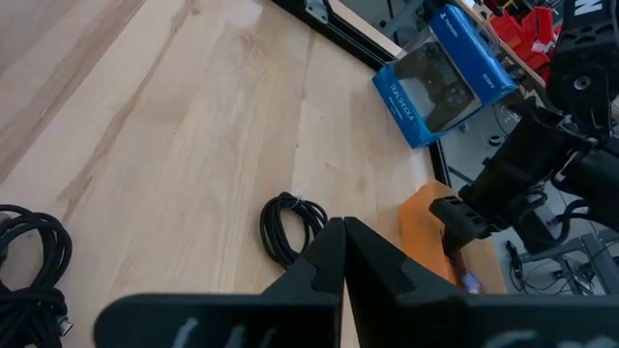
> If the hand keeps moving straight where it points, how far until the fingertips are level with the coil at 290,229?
0.207 m.
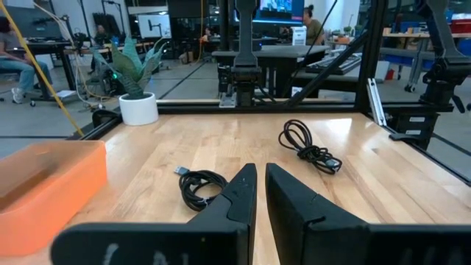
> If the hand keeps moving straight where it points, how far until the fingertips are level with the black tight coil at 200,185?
0.247 m.
